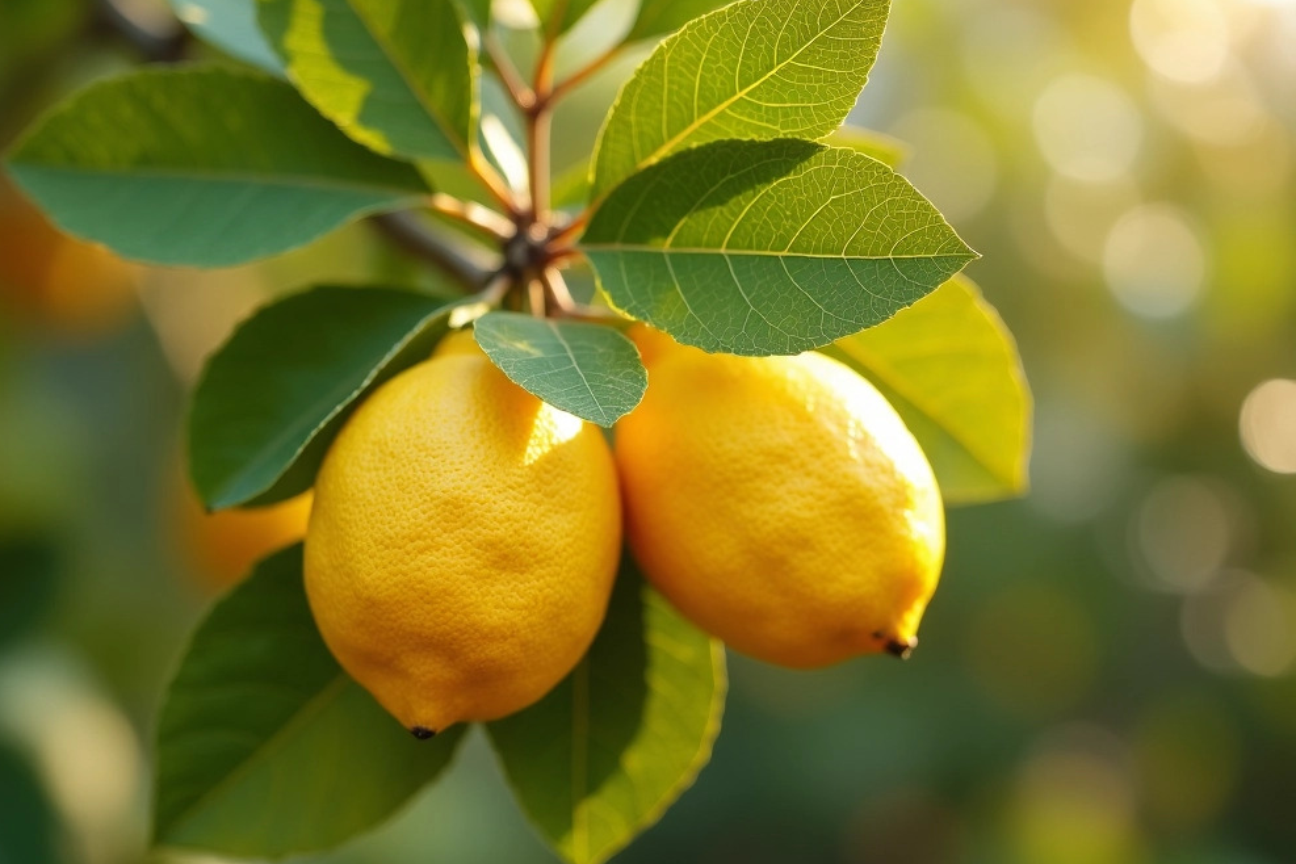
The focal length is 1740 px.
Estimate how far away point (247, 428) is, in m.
0.394
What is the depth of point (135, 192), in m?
0.403
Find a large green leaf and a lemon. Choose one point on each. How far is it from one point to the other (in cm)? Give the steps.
Large green leaf: at (201, 168), depth ≈ 40.2 cm
Lemon: at (461, 545), depth ≈ 33.0 cm
Difference across the image ≈ 10.4 cm
Depth difference = 40.2 - 33.0 = 7.2 cm
Straight-line distance = sqrt(difference across the image^2 + depth difference^2) = sqrt(10.4^2 + 7.2^2) = 12.6 cm
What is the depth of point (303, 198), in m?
0.399
